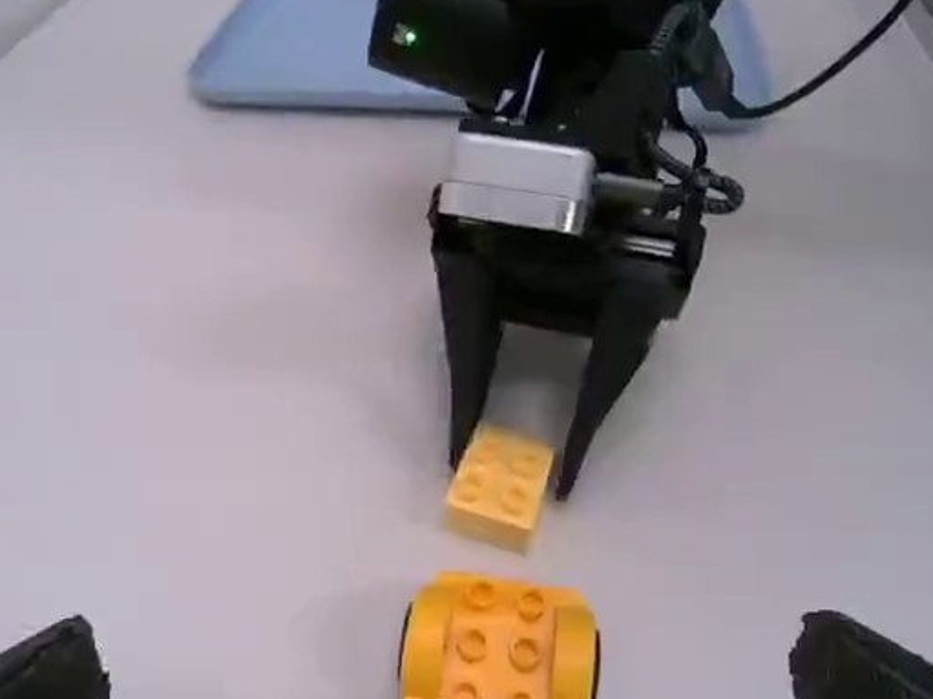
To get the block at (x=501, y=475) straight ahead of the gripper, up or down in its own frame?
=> down
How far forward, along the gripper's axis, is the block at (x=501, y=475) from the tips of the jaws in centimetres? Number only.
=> 15
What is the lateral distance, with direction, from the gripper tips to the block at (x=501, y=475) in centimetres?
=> 2 right
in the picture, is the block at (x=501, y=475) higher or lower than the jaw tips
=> higher
